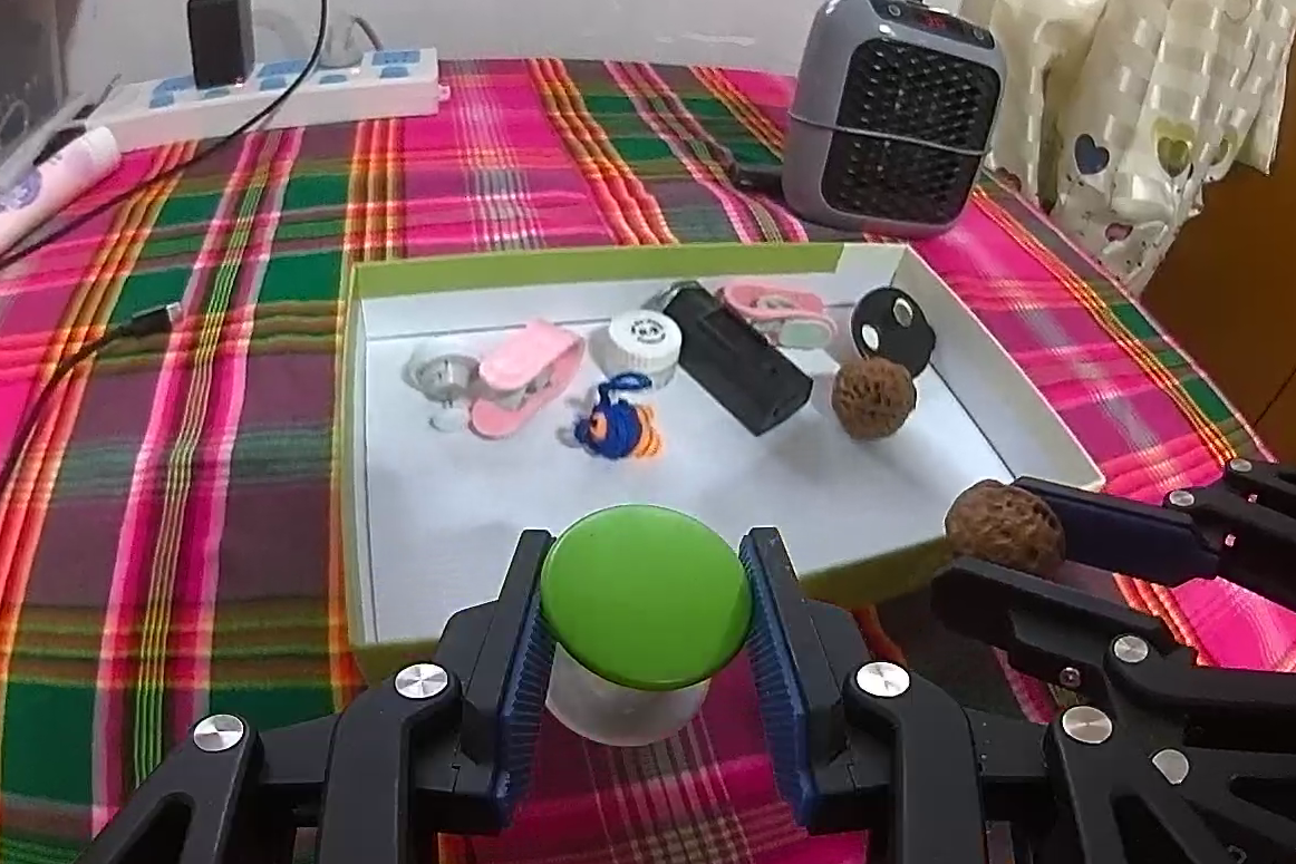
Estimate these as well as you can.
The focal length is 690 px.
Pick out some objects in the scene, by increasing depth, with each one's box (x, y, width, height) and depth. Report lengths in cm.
- shallow white box: [337, 243, 766, 435]; 19.5 cm
- blue orange toy: [573, 372, 88, 87]; 21.2 cm
- pink clip: [470, 320, 114, 118]; 21.8 cm
- white round cap: [594, 309, 89, 78]; 24.1 cm
- black rectangular device: [661, 283, 152, 153]; 24.4 cm
- pink clip: [720, 280, 116, 69]; 27.1 cm
- black round disc: [851, 287, 85, 89]; 27.4 cm
- white round cap: [62, 126, 60, 51]; 29.4 cm
- white power strip: [85, 48, 360, 104]; 38.4 cm

